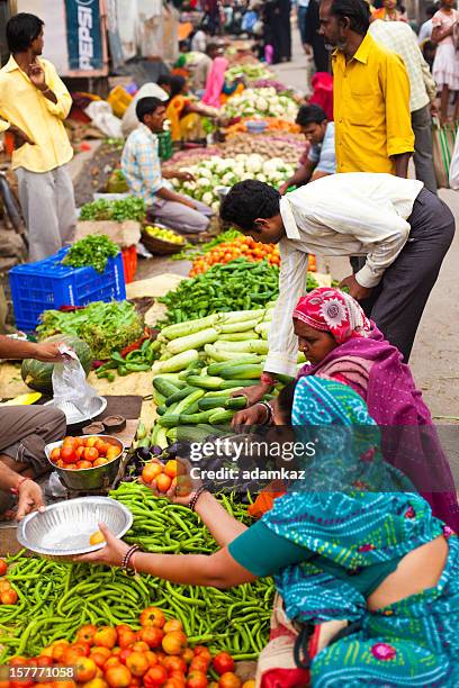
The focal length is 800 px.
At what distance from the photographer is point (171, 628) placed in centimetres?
297

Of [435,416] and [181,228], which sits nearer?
[435,416]

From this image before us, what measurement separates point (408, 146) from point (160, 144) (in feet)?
24.6

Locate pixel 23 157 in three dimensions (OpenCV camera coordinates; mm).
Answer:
(-1832, -1652, 7133)

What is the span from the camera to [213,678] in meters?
2.91

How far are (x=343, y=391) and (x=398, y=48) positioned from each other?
16.4 feet

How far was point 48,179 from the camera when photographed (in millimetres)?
7266

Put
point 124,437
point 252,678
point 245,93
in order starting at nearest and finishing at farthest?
point 252,678
point 124,437
point 245,93

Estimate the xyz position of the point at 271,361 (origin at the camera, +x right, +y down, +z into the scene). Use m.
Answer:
(0.22, 0.09, 4.11)

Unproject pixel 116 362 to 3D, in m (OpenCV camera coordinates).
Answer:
(-0.85, 0.14, 6.03)

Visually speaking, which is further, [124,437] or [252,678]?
[124,437]

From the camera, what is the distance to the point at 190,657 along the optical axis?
2.92 meters

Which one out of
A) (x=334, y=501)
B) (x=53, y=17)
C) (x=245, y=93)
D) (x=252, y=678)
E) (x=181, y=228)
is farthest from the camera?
(x=245, y=93)

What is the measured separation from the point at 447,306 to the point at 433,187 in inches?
40.5

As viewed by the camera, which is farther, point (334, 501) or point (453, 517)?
point (453, 517)

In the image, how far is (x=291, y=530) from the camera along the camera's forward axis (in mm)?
2230

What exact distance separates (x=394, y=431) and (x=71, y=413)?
8.46 feet

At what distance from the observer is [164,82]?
45.1 ft

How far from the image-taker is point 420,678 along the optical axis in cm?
218

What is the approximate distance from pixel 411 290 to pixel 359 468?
2162 millimetres

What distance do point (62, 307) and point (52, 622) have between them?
11.9 ft

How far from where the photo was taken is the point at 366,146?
530 cm

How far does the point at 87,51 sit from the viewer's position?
13.7m
